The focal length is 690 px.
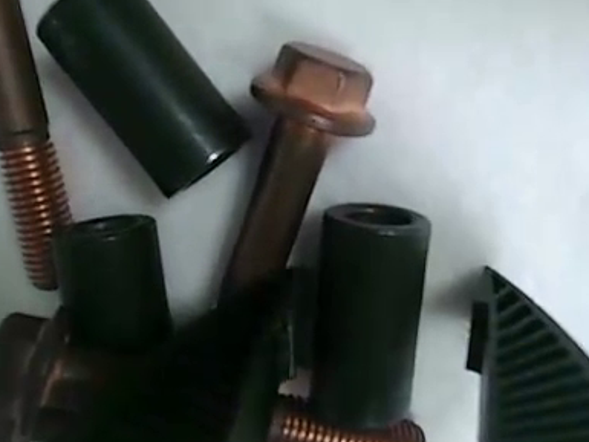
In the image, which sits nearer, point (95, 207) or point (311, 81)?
point (311, 81)

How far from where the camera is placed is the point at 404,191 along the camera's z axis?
12.6 centimetres

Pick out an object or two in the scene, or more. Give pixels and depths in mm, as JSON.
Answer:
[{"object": "bolt", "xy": [294, 158], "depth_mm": 117}, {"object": "black sleeve", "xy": [370, 335], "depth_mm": 120}]

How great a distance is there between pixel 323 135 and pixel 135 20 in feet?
0.12

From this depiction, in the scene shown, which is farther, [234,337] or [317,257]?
[317,257]

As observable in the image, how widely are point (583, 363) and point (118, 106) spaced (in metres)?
0.09

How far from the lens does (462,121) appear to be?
0.12m

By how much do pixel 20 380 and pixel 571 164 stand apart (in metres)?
0.10

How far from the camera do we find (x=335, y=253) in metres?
0.12

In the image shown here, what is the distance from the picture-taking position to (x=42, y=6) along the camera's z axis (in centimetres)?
12.7

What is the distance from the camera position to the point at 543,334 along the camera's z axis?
109 millimetres

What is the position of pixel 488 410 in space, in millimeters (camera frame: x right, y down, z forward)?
(27, 26, 95)

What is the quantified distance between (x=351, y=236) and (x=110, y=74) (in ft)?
0.16

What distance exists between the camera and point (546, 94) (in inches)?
4.57

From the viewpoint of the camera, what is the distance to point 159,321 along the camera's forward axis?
0.13 meters

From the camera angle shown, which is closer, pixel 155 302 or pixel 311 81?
pixel 311 81

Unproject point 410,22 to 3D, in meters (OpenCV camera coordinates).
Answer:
(0.020, -0.034, 0.117)

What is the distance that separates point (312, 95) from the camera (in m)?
0.11
